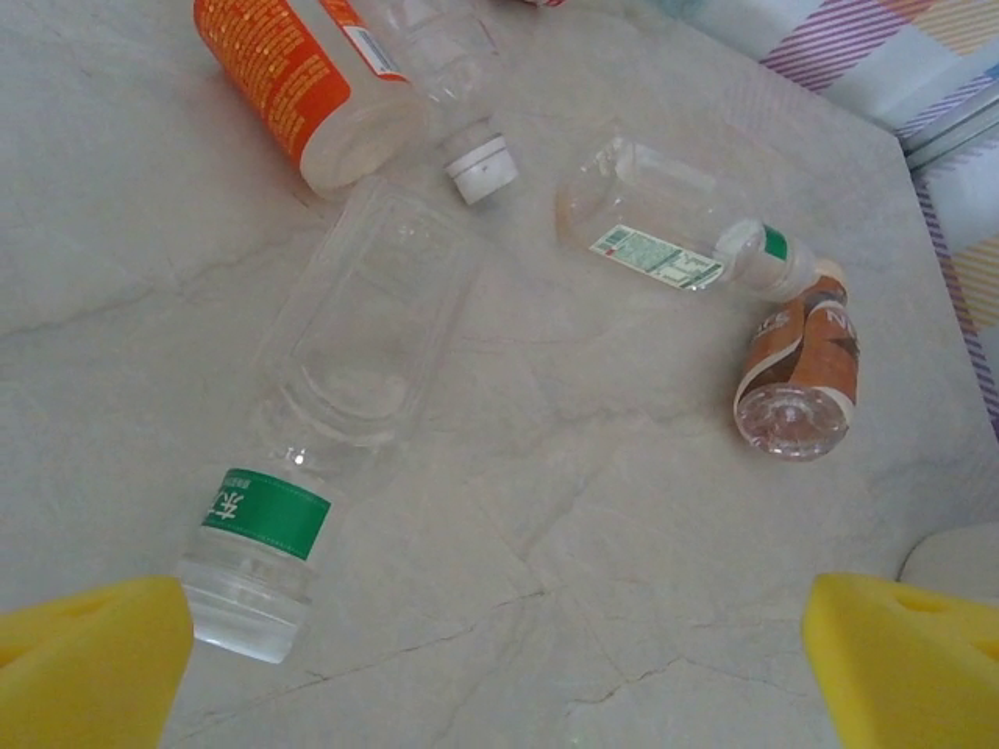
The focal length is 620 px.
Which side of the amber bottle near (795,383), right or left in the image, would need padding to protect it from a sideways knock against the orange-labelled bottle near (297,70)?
left
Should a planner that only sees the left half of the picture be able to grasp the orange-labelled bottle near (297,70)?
yes
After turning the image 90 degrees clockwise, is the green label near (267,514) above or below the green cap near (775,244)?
above
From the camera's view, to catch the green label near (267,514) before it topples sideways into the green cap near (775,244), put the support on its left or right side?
right
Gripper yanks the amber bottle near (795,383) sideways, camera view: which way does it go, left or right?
left
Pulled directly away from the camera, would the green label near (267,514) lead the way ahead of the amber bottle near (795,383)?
no
